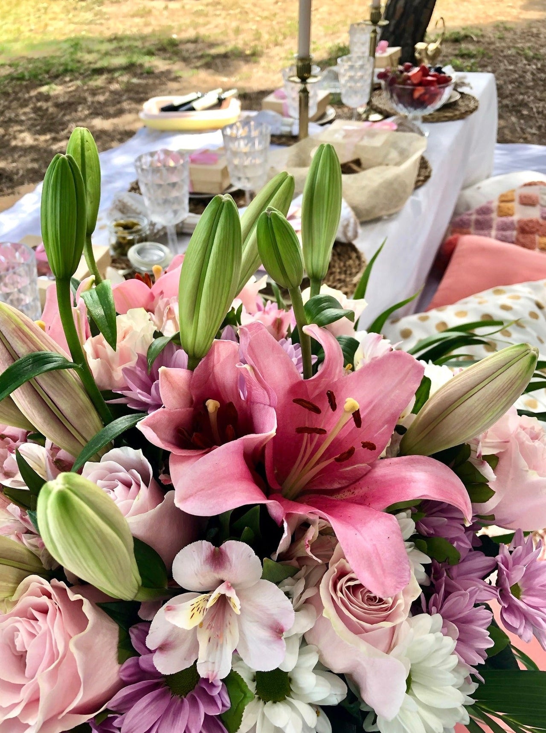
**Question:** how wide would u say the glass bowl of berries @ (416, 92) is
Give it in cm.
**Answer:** Somewhere near 17.4 cm.

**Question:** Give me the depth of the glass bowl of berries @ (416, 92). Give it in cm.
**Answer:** It's 242.3 cm away.

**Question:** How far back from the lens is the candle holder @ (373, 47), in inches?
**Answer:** Its depth is about 101.0 in.

